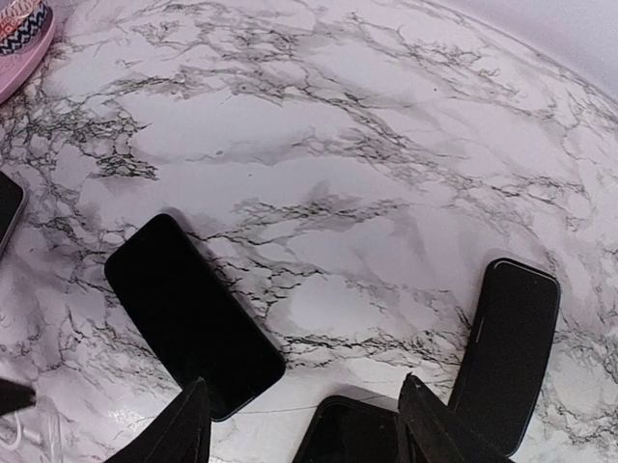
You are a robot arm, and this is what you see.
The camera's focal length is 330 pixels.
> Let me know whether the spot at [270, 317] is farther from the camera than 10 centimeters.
Yes
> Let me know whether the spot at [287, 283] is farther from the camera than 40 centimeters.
No
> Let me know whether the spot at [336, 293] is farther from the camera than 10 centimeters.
Yes
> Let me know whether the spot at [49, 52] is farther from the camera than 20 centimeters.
Yes
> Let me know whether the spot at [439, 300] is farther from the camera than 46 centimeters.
No
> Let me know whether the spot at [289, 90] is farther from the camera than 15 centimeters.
Yes
